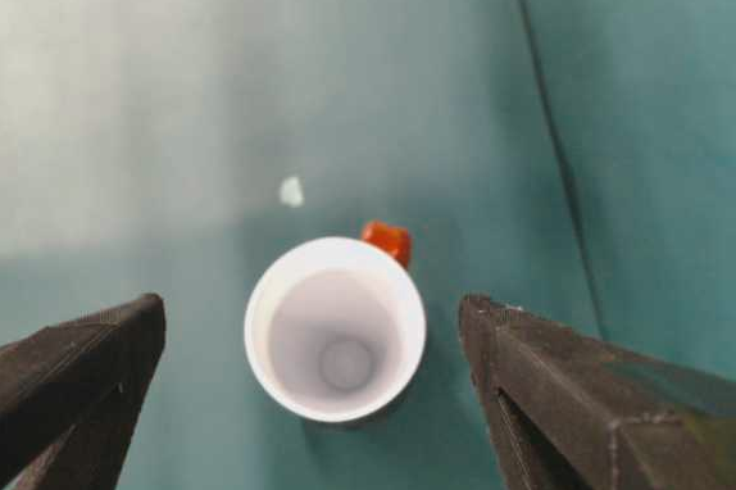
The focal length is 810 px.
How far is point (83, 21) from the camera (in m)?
0.498
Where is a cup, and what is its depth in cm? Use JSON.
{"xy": [337, 330], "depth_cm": 41.3}
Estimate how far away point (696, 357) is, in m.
0.422
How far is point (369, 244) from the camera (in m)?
0.380
